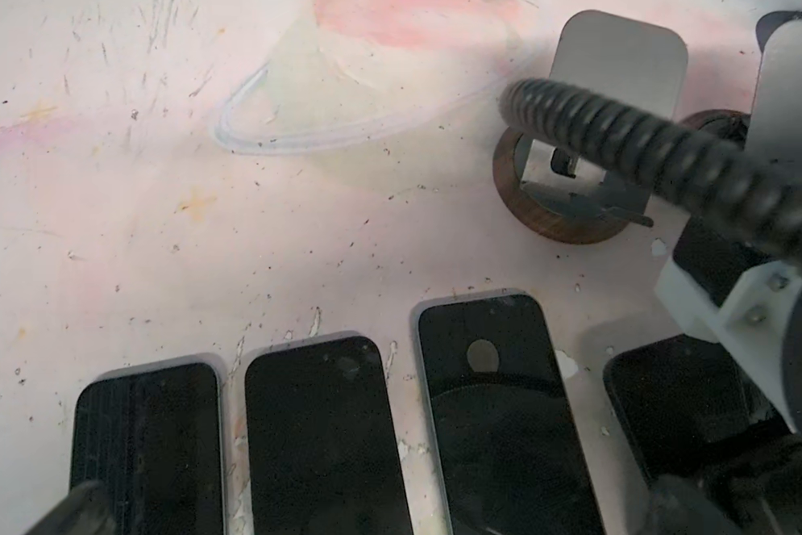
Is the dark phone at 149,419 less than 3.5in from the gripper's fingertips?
no
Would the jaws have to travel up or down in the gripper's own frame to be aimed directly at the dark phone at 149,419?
down
